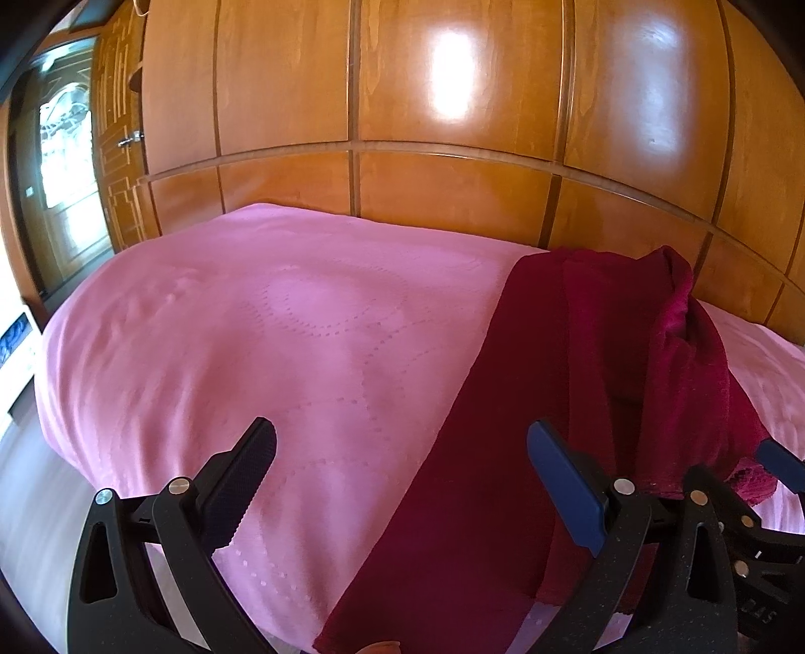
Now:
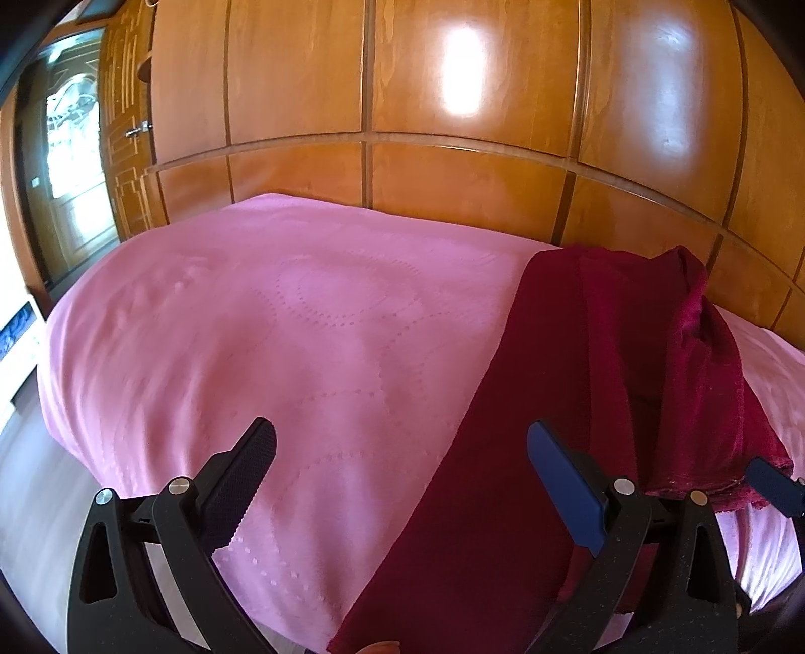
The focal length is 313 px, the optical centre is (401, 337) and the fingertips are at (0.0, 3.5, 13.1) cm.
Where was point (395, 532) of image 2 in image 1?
[376, 534]
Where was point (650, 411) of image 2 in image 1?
[630, 412]
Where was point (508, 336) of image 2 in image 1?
[490, 342]
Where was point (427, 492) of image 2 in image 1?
[408, 494]
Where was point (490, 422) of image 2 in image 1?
[470, 427]
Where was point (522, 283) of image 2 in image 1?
[506, 288]
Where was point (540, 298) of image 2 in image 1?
[522, 302]
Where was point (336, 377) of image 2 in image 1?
[321, 385]
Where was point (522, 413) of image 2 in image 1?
[503, 417]
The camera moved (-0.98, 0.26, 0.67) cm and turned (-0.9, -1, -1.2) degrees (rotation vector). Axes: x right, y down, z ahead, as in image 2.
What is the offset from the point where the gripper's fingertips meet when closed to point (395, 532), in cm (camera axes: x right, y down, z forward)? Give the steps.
In image 1: (376, 534)
Lens distortion: too large to triangulate
Depth ≈ 13.9 cm
Right of the camera ≈ -0.3 cm
Down from the camera ≈ 10.1 cm
Offset = (right, down, depth) − fingertips = (-0.3, 10.1, 13.9) − (0.0, 3.5, 13.1) = (-0.3, 6.6, 0.8) cm
Is that point where the fingertips would close? no
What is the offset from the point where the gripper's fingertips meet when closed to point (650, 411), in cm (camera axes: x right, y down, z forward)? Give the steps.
In image 1: (630, 412)
Lens distortion: too large to triangulate
Depth ≈ 16.6 cm
Right of the camera ≈ 17.8 cm
Down from the camera ≈ 5.3 cm
Offset = (right, down, depth) − fingertips = (17.8, 5.3, 16.6) − (0.0, 3.5, 13.1) = (17.8, 1.8, 3.5) cm
Is that point where the fingertips would close? no
